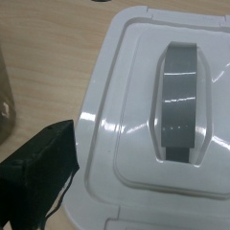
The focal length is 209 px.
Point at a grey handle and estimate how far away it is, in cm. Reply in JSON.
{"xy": [178, 103], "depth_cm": 14.8}
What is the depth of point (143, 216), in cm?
14.2
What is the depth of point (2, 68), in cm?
21.1
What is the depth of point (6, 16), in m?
0.25
